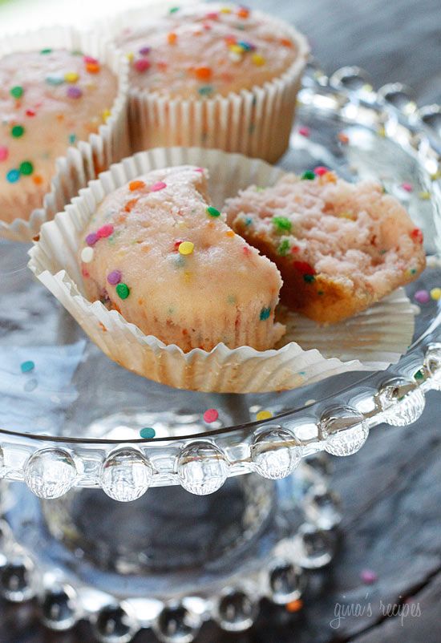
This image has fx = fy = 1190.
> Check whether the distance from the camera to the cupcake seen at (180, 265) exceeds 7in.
yes
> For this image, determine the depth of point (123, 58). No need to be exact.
~40cm
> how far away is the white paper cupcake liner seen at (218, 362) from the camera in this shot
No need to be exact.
~32cm
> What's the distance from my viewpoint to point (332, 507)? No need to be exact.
~42cm
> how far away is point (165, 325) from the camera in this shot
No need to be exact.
~32cm
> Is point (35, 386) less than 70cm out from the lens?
yes
